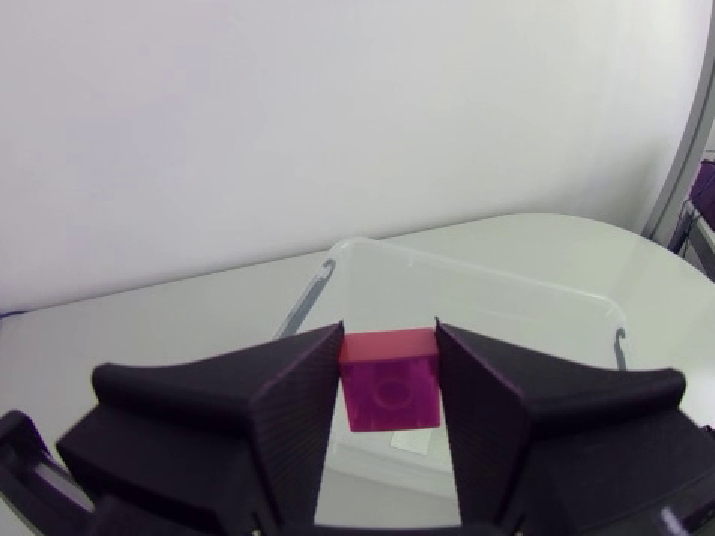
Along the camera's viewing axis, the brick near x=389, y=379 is 100 millimeters out.
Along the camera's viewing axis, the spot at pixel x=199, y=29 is 312 millimeters out.
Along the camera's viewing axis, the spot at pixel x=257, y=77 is 382 millimeters out.
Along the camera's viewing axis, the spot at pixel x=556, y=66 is 503 millimeters out.
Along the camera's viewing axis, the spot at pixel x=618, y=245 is 617 millimeters out.
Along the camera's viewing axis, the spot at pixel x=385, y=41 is 401 millimeters out.
